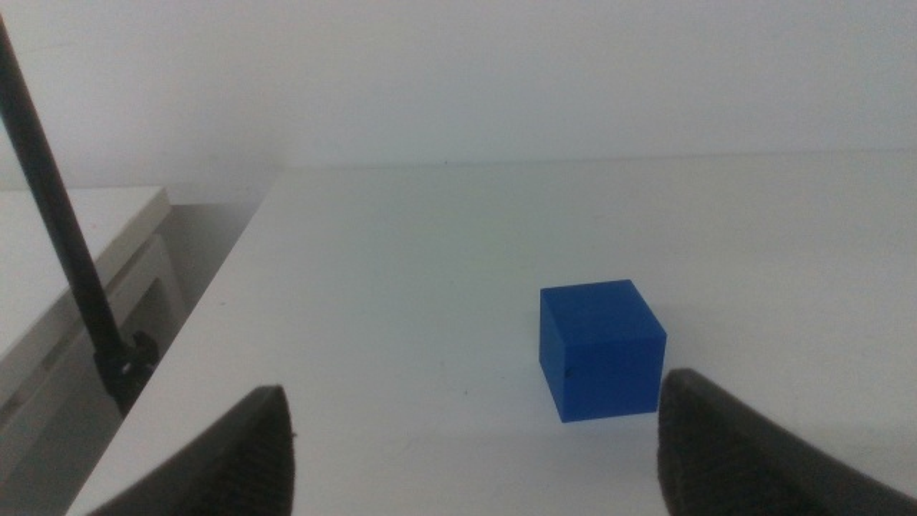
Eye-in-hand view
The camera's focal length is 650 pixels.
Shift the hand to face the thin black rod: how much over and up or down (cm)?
left: 26.9 centimetres; up: 0.4 centimetres
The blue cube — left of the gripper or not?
no
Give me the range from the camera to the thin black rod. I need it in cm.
39.4 centimetres
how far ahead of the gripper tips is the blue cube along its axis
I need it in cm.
17.4 centimetres
